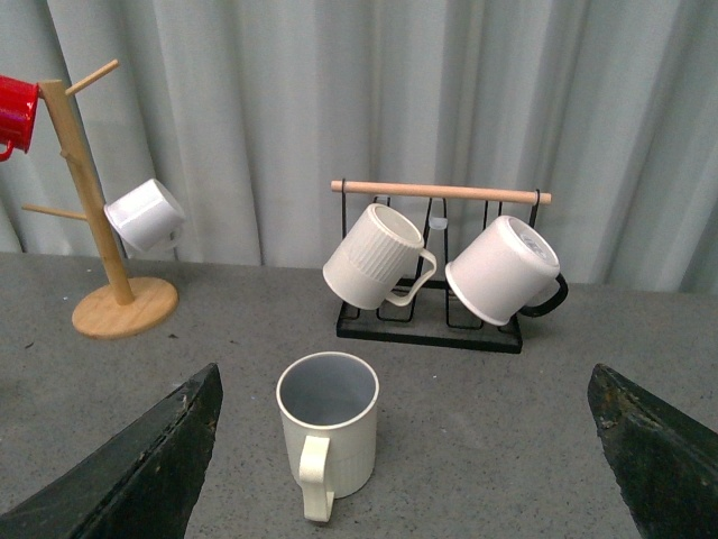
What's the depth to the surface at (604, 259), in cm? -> approximately 66 centimeters
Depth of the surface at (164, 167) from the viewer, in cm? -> approximately 65 centimeters
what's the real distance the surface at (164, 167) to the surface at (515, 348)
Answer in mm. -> approximately 545 millimeters
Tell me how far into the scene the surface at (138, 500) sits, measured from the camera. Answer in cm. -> approximately 7 centimeters
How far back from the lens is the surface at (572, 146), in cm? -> approximately 61 centimeters
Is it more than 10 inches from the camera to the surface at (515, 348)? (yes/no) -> yes
